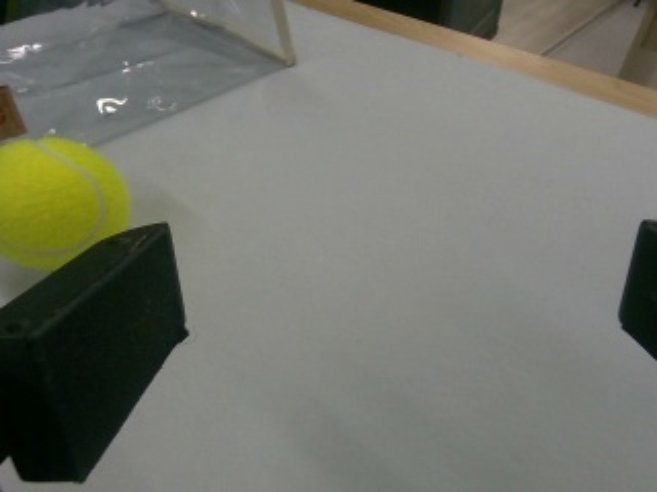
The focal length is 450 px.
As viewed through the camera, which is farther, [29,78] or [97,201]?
[29,78]

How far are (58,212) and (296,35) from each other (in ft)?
1.081

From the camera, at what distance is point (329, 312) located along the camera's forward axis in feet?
0.731

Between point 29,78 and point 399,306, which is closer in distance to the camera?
point 399,306

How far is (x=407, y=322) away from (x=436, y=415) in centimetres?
4.7

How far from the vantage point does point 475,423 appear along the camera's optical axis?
179 millimetres

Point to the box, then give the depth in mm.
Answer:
[142,62], 432 mm

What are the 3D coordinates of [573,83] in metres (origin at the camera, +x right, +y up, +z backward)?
(0.240, 0.160, -0.415)

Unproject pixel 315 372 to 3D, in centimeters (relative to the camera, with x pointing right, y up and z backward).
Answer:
(-0.6, -5.6, -20.1)

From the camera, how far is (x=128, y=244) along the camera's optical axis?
8.1 cm

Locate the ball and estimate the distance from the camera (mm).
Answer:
(46,199), 210 mm

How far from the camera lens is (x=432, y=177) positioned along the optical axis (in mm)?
293

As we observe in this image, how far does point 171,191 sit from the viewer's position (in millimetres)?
296

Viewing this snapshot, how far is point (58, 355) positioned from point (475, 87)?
38.3 centimetres

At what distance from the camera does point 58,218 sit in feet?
0.699

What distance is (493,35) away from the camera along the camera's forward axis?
2039 mm

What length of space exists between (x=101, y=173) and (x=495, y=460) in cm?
22.2

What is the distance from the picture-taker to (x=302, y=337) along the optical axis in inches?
8.43

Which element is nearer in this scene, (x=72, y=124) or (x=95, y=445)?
(x=95, y=445)
